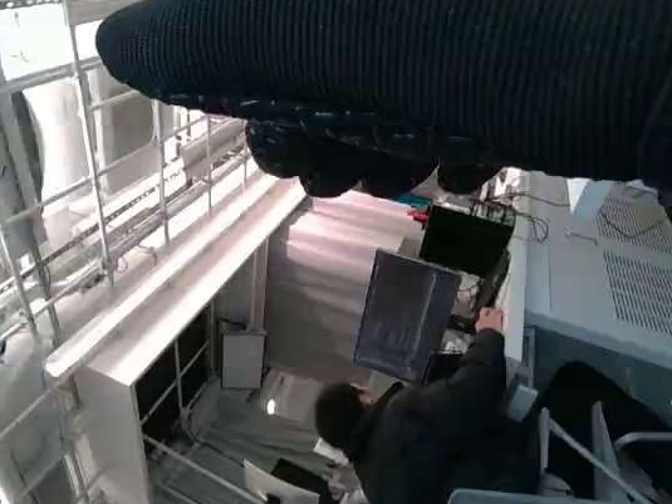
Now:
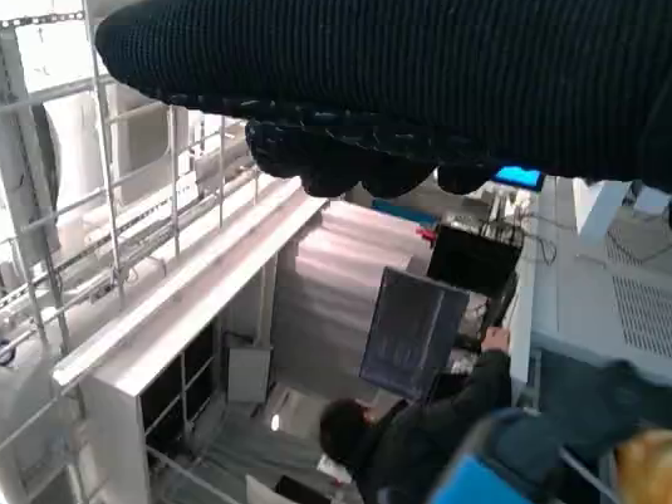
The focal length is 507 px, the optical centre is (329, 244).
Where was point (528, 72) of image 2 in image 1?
on the gripper
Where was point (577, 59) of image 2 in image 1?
on the gripper
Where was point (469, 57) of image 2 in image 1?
on the gripper
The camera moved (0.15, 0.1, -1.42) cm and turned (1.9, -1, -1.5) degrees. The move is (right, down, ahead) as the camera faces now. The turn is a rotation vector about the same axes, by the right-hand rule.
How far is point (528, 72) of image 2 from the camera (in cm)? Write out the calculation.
In image 1: it moves with the camera, so can't triangulate
Estimated depth ≈ 6.0 cm
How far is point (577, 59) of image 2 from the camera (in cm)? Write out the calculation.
In image 1: it moves with the camera, so can't triangulate
Estimated depth ≈ 5.7 cm
